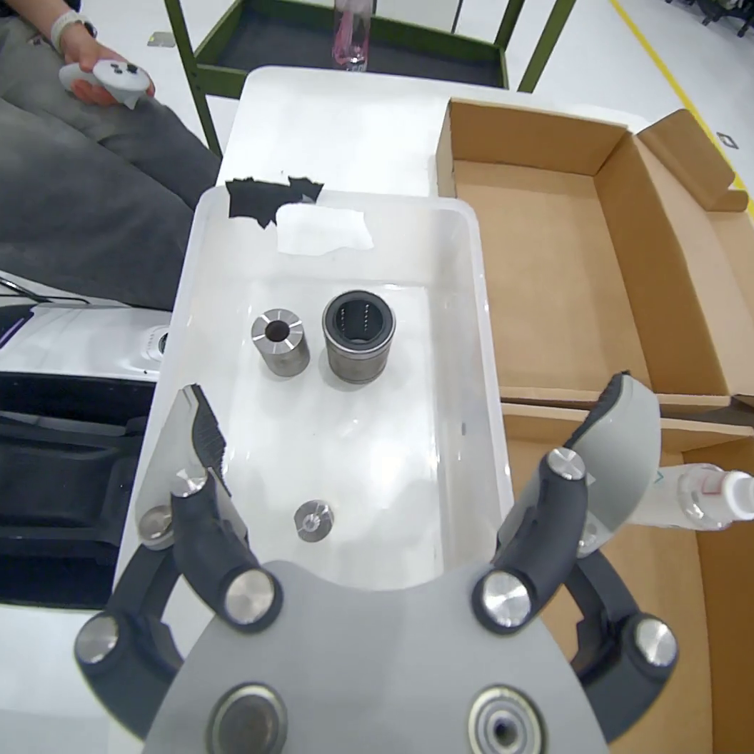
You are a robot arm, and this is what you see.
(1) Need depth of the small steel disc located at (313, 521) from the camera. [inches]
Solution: 8.3 in.
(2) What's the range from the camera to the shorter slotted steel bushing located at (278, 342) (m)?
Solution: 0.252 m.
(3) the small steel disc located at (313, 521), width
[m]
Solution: 0.023 m.
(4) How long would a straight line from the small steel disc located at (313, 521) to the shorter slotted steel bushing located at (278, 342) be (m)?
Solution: 0.126 m.
